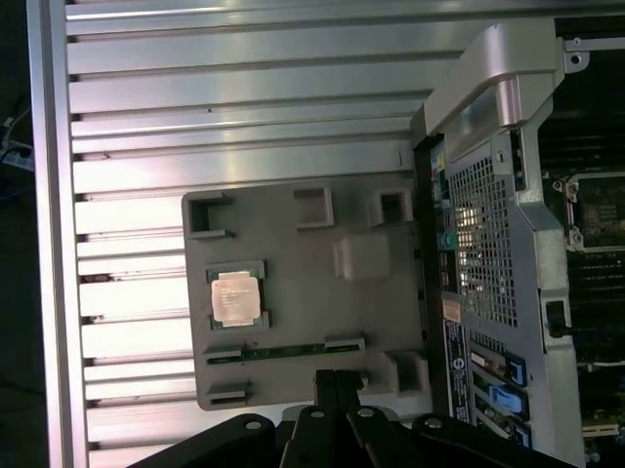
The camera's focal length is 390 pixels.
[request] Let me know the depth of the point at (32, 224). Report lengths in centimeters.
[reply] 116.5 centimetres
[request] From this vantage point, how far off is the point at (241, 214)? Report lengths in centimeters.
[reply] 36.9 centimetres
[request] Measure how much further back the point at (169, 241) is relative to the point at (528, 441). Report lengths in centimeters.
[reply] 14.7 centimetres
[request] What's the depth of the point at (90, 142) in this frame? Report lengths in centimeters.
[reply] 37.6 centimetres
